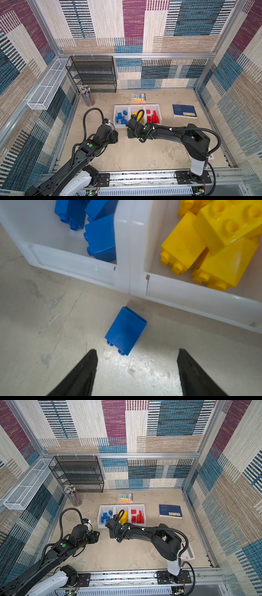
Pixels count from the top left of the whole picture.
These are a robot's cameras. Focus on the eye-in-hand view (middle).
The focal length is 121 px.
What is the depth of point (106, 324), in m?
0.152
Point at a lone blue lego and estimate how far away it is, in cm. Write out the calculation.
Location: (125, 330)
Endpoints: (112, 323), (137, 339)
Apparent span = sqrt((137 - 112)^2 + (339 - 323)^2) = 30 px
True span: about 3.2 cm
Distance = focal length * true span / apparent span = 121 * 3.2 / 30 = 12.9 cm
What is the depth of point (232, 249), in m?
0.104
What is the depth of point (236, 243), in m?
0.104
